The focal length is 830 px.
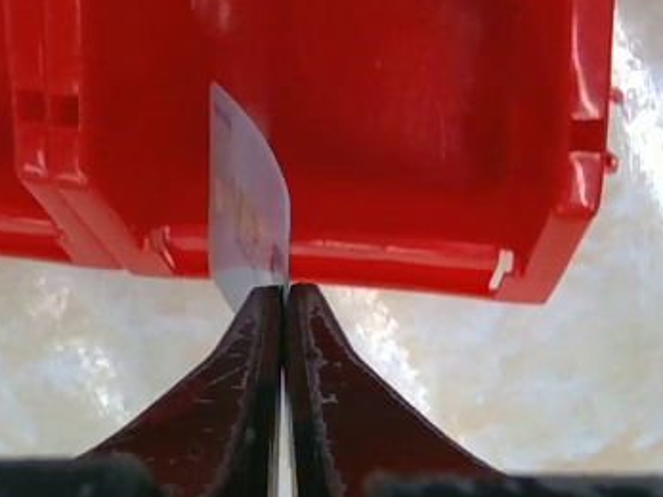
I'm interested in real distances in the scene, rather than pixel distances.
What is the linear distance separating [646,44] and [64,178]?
0.17 m

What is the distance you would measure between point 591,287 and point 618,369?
29 millimetres

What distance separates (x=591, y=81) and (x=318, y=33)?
100 millimetres

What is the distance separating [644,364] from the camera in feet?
0.87

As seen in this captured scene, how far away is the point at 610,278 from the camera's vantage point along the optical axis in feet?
0.85

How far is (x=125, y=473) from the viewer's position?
0.114 feet

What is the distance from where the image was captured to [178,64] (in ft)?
0.78

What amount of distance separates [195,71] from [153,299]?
0.08 m

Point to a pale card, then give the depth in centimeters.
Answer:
[247, 197], 18.9 centimeters

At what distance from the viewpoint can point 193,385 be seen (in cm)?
9.7

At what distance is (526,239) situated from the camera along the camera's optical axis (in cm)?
20.4

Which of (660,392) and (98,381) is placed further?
(98,381)

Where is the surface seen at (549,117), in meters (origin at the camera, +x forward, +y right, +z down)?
(0.183, 0.048, -0.029)

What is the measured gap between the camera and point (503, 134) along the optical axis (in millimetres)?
245

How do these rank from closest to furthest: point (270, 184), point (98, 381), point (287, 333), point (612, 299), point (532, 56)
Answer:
point (287, 333)
point (270, 184)
point (532, 56)
point (612, 299)
point (98, 381)

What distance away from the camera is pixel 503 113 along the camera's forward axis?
0.797 feet

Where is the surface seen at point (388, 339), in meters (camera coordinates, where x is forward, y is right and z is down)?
(0.275, 0.019, 0.029)

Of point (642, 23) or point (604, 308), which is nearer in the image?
point (642, 23)
